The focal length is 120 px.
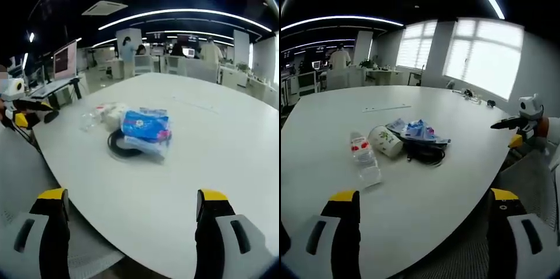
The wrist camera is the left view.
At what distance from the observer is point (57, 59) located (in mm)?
599

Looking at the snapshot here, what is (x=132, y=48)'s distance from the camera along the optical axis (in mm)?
2786

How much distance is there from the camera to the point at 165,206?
0.206 metres

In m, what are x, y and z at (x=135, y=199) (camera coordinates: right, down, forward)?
(-0.007, 0.118, 0.224)

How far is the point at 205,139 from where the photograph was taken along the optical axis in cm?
34.1

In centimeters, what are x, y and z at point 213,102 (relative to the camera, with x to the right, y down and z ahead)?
(38.7, -18.7, 53.9)

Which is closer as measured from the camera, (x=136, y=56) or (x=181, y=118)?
(x=181, y=118)

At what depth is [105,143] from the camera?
1.160 feet

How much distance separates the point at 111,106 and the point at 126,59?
3.401 m

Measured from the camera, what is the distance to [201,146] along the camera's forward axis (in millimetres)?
318

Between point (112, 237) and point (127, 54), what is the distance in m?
3.785

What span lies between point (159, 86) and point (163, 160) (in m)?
0.610

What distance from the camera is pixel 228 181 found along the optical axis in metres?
0.224

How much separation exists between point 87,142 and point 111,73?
4.729 meters

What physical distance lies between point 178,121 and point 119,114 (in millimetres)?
209

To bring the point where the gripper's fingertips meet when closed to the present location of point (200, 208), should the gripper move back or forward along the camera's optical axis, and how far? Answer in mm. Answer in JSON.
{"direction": "back", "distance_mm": 52}

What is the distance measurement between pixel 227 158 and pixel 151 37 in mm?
3855

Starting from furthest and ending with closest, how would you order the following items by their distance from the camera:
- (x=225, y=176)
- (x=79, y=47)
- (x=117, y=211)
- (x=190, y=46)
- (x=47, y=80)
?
1. (x=79, y=47)
2. (x=190, y=46)
3. (x=47, y=80)
4. (x=225, y=176)
5. (x=117, y=211)

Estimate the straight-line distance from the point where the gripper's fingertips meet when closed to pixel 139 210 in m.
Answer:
0.111

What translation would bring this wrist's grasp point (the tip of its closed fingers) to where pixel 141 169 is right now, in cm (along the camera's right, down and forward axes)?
(0.2, 1.9, 14.8)

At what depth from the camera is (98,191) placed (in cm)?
23.8

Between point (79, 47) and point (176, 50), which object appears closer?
point (176, 50)

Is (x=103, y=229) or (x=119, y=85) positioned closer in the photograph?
(x=103, y=229)

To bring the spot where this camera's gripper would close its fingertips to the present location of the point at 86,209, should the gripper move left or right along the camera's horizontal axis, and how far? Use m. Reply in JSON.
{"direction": "left", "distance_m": 0.106}

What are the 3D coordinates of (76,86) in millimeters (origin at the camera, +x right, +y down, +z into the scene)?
(-459, -388, 761)

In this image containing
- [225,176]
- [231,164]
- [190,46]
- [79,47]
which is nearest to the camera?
[225,176]

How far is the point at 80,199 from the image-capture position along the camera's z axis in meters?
0.220
